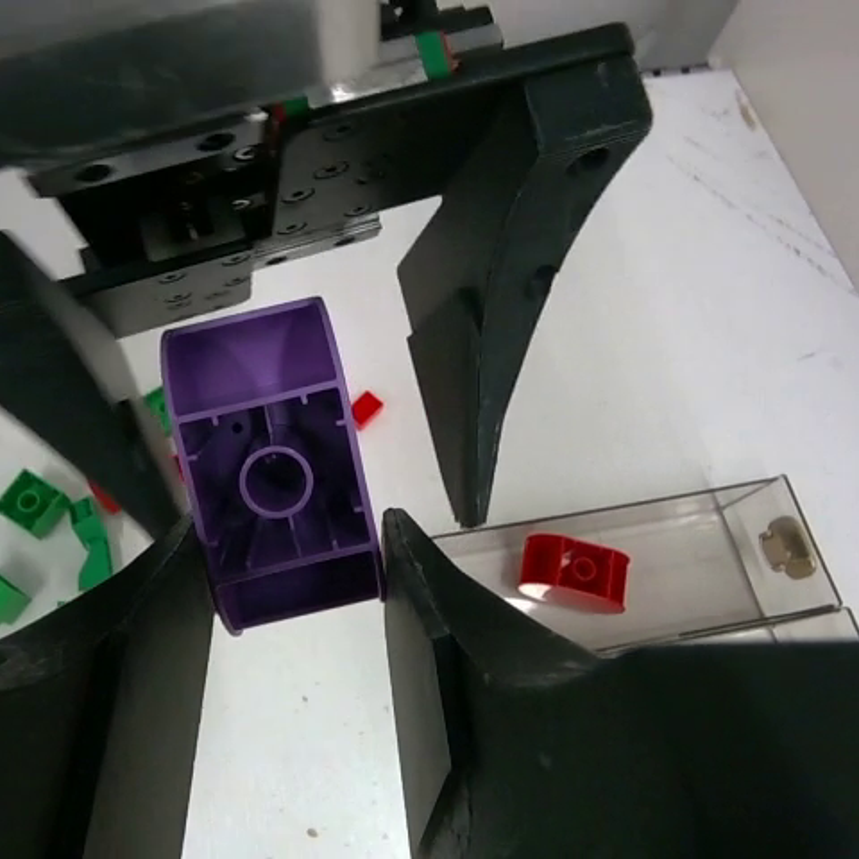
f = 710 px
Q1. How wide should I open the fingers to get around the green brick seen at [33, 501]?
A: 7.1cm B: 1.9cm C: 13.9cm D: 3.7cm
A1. D

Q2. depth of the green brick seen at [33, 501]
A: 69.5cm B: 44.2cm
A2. B

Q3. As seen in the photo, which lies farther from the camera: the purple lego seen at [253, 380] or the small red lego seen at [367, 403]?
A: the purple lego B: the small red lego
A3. B

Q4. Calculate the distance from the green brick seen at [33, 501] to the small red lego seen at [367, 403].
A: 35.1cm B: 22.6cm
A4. B

